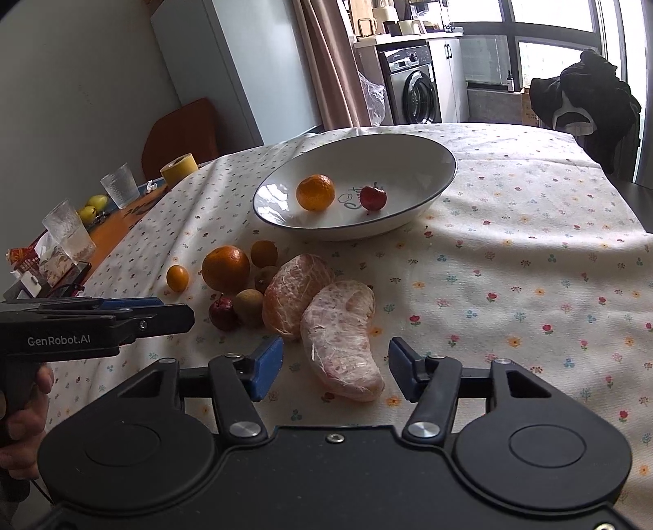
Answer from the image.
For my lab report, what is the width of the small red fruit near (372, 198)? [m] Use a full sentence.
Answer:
The estimated width of the small red fruit near (372, 198) is 0.026 metres.
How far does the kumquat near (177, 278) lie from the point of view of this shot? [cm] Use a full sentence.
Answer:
The distance between the lens and the kumquat near (177, 278) is 27.2 centimetres.
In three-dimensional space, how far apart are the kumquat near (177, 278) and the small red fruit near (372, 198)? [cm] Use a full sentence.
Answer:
A string stretched from the kumquat near (177, 278) to the small red fruit near (372, 198) would measure 20.4 centimetres.
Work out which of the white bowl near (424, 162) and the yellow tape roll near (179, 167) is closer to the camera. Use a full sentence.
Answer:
Between the white bowl near (424, 162) and the yellow tape roll near (179, 167), the one that comes first in depth is the white bowl.
